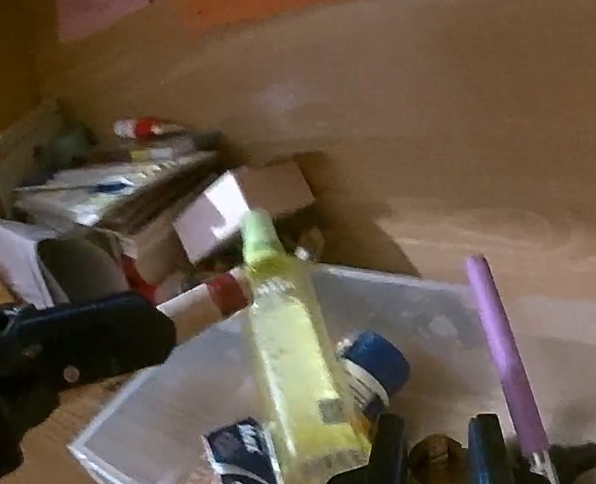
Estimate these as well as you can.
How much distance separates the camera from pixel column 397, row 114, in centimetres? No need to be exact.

31

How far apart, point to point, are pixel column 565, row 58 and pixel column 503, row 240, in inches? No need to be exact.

5

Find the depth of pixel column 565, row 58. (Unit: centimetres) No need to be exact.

24

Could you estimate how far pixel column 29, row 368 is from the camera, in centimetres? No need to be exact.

13

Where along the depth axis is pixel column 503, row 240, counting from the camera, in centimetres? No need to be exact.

31

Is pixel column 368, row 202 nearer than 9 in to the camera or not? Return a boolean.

false

